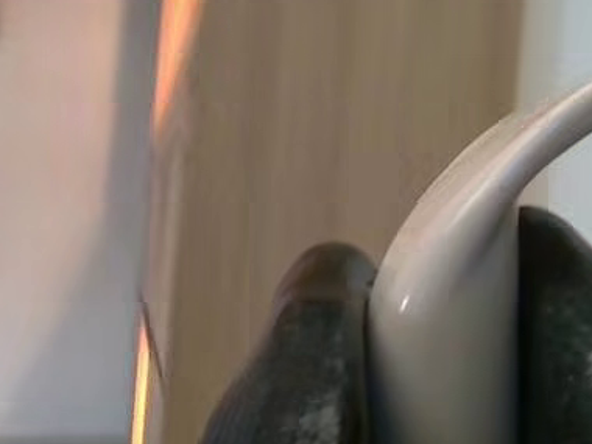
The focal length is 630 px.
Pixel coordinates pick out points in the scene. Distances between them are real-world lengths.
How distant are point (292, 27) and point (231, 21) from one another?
0.246ft

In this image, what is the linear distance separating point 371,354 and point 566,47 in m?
0.792

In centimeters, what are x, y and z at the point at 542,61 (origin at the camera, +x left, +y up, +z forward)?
(-31.4, 20.4, 79.2)

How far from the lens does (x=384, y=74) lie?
82.9cm

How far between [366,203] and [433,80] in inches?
7.60

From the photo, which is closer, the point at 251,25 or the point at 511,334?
the point at 511,334

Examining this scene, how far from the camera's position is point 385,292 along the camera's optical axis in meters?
0.071

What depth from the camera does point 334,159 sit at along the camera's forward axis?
2.651 ft

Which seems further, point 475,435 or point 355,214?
point 355,214

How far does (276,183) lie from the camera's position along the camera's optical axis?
78.8cm

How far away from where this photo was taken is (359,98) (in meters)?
0.820

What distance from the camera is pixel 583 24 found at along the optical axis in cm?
73.8

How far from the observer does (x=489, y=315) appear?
68mm

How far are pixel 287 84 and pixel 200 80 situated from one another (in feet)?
0.348

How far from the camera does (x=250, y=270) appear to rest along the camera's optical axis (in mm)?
768

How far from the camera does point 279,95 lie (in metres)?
0.799

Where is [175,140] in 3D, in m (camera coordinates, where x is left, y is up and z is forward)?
(0.143, 0.096, 0.774)

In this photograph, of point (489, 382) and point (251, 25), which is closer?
point (489, 382)

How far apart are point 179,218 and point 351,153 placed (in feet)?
0.759

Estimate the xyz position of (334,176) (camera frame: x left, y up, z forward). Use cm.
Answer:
(-4.9, 5.7, 80.6)

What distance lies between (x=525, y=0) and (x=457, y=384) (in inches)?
35.88
